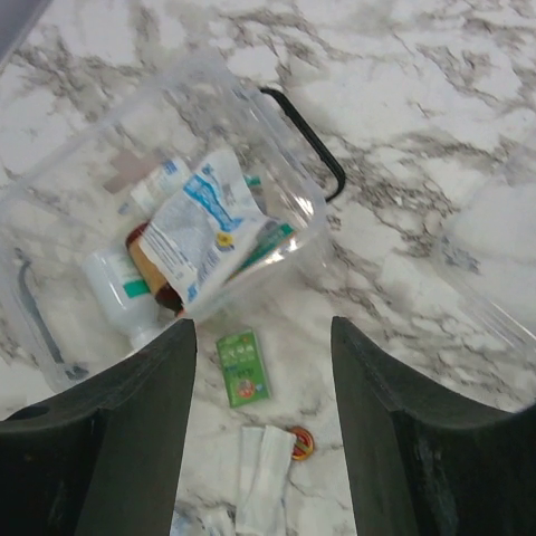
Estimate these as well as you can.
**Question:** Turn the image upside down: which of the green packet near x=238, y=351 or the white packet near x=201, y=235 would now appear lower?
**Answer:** The white packet

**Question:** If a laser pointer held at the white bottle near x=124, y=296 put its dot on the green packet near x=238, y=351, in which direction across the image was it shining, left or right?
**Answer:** Right

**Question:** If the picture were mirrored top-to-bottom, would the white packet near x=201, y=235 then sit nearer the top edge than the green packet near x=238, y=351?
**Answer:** No

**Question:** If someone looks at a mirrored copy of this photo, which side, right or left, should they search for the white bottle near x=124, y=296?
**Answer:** Right

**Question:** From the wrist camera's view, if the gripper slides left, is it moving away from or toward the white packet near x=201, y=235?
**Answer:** Toward

